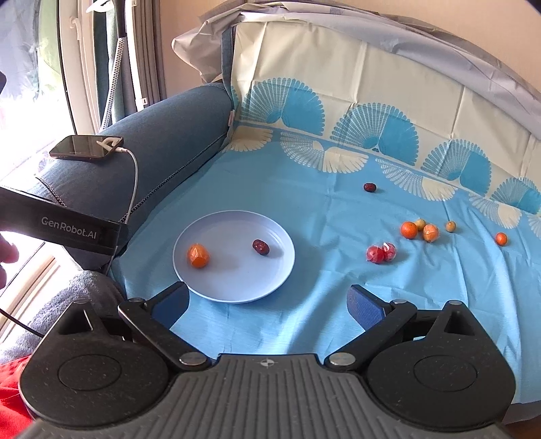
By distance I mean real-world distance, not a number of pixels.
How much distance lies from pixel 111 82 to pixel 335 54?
722 mm

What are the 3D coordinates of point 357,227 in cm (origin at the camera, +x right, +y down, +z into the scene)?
(18.1, 0.1, 49.7)

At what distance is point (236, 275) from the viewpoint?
15.41 inches

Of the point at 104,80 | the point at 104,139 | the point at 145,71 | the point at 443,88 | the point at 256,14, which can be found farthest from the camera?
the point at 145,71

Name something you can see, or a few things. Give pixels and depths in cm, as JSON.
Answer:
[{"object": "orange wrapped fruit", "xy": [198, 256], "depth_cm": 38.2}, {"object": "red wrapped fruit", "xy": [381, 253], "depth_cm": 41.9}, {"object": "phone", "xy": [86, 146], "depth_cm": 36.6}, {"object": "pale blue plate", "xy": [233, 290], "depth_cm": 36.9}, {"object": "dark fruit", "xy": [370, 186], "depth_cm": 58.1}, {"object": "dark red date", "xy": [260, 247], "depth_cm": 41.8}]

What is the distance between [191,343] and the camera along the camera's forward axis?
315 mm

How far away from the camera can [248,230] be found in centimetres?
46.0

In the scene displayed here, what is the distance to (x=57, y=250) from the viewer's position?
1.063 feet

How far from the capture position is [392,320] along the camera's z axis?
0.076m

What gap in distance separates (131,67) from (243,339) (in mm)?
941

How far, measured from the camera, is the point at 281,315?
1.144ft

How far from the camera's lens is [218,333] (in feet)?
1.066

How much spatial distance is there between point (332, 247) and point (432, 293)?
21.0 centimetres

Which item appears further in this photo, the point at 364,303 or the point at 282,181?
the point at 282,181

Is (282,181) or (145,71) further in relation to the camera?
(145,71)

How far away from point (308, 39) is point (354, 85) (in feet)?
0.630

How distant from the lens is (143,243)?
40.8cm

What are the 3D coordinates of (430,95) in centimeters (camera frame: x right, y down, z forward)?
(46.5, -38.0, 54.9)
